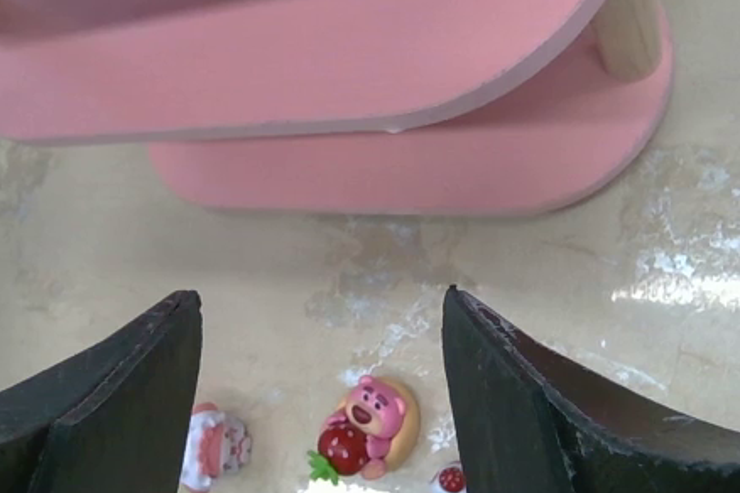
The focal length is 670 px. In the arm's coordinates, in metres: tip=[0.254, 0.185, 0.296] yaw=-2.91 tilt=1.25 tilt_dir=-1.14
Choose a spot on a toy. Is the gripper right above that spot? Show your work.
Toy: at (218, 441)
Where the gripper would land: (573, 388)
Gap right in the image ≈ -0.221 m
Gap up in the image ≈ -0.028 m
Image right, in the arm's axes = (cos(yaw), sin(yaw)) = (cos(-2.91), sin(-2.91)) = (-0.973, -0.230)
Image up, in the arm's axes = (-sin(yaw), cos(yaw)) = (0.230, -0.973)
Move = gap right × image right + gap up × image up = -0.221 × (-0.973, -0.230) + (-0.028) × (0.230, -0.973) = (0.209, 0.078) m
New position = tip + move = (0.254, 0.185) + (0.209, 0.078) = (0.463, 0.263) m
Distance to move = √(0.209² + 0.078²) = 0.223 m
Lined up (within 0.02 m)? 0.223 ≥ 0.02, so no
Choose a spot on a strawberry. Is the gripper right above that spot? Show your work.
Strawberry: at (342, 443)
Where the gripper would land: (573, 388)
Gap right in the image ≈ -0.122 m
Gap up in the image ≈ -0.030 m
Image right, in the arm's axes = (cos(yaw), sin(yaw)) = (cos(-2.91), sin(-2.91)) = (-0.973, -0.230)
Image up, in the arm's axes = (-sin(yaw), cos(yaw)) = (0.230, -0.973)
Move = gap right × image right + gap up × image up = -0.122 × (-0.973, -0.230) + (-0.030) × (0.230, -0.973) = (0.112, 0.057) m
New position = tip + move = (0.254, 0.185) + (0.112, 0.057) = (0.366, 0.242) m
Distance to move = √(0.112² + 0.057²) = 0.126 m
Lined up (within 0.02 m)? 0.126 ≥ 0.02, so no
